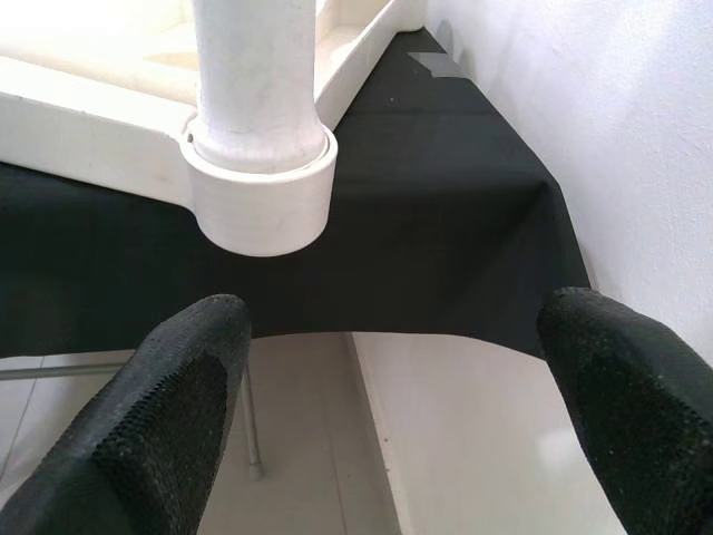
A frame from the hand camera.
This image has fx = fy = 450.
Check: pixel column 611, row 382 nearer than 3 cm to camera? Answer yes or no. No.
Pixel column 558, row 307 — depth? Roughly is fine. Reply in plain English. Somewhere near 9 cm.
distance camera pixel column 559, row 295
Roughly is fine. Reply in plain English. About 10 cm from the camera.
